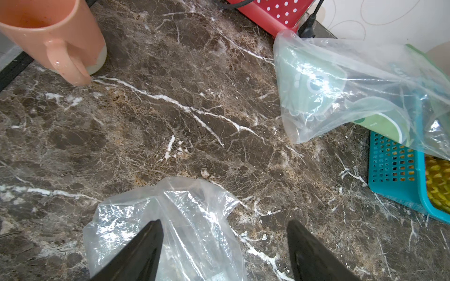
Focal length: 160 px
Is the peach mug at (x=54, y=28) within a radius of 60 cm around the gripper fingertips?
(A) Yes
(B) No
(A) Yes
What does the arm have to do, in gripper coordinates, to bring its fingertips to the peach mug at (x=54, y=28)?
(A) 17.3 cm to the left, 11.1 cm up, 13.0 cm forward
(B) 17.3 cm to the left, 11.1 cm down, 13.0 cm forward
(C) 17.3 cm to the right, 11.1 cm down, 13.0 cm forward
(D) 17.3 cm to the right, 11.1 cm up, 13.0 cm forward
(A) 17.3 cm to the left, 11.1 cm up, 13.0 cm forward
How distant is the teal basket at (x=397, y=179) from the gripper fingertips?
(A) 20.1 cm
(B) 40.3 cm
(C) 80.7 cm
(B) 40.3 cm
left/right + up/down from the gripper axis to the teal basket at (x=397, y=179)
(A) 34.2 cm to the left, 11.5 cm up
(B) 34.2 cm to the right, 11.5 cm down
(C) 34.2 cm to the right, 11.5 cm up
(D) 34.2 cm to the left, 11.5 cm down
(B) 34.2 cm to the right, 11.5 cm down
